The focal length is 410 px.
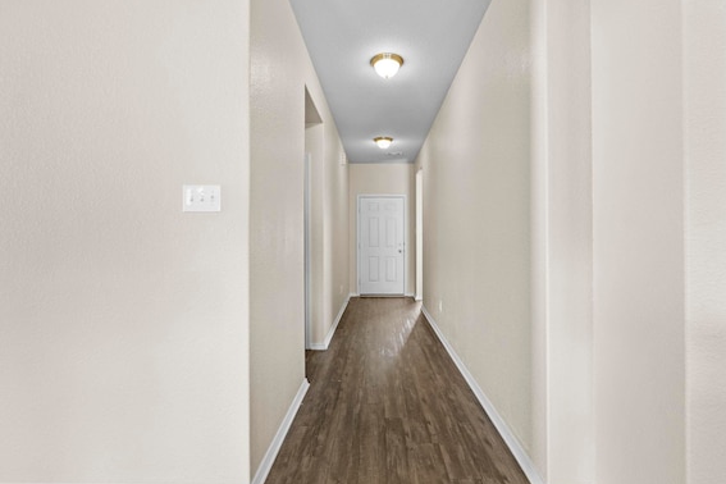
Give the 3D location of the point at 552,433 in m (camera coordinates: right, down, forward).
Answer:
(0.81, 0.82, 1.73)

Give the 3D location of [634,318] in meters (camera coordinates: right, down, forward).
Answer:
(0.99, 0.28, 1.47)

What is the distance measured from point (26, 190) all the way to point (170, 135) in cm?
68

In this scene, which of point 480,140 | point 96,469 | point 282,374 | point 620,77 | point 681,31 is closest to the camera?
point 681,31

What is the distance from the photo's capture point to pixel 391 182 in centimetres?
796

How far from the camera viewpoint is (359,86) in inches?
160

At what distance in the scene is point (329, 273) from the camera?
4.64 meters

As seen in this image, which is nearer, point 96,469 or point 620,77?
point 620,77

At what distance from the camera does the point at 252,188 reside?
1852mm

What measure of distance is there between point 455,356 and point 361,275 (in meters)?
4.32

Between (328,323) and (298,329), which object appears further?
(328,323)

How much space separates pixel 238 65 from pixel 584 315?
1.84 m

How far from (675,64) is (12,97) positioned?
2.58 meters

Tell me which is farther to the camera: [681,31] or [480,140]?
[480,140]

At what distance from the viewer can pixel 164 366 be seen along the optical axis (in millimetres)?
1822

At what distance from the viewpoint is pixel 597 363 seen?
1.70 m

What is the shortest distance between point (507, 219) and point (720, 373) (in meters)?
1.24

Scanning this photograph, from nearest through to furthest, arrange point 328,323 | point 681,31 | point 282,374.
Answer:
point 681,31 < point 282,374 < point 328,323

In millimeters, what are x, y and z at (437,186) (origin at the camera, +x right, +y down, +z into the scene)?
(893, -665, 4883)

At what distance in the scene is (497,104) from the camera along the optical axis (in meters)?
2.51

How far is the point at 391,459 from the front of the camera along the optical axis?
212 centimetres

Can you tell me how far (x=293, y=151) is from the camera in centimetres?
272

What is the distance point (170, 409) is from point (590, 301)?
6.15 ft
